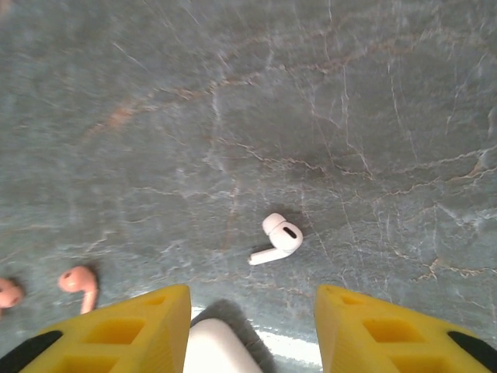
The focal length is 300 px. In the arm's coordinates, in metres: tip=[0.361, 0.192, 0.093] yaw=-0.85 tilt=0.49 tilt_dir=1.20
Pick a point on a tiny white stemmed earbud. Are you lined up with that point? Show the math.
Tiny white stemmed earbud: at (277, 238)
Spot straight below the gripper: (281, 251)
Gap right in the picture ≈ -0.002 m
Gap up in the picture ≈ 0.006 m
Picture right, in the arm's axes = (cos(yaw), sin(yaw)) = (cos(-0.85), sin(-0.85)) = (0.660, -0.751)
Picture up, in the arm's axes = (-sin(yaw), cos(yaw)) = (0.751, 0.660)
Move = gap right × picture right + gap up × picture up = -0.002 × (0.660, -0.751) + 0.006 × (0.751, 0.660) = (0.003, 0.005) m
Target = tip + move = (0.361, 0.192) + (0.003, 0.005) = (0.364, 0.197) m
Distance to move = √(0.003² + 0.005²) = 0.006 m
Lined up (within 0.02 m)? 0.006 < 0.02, so yes
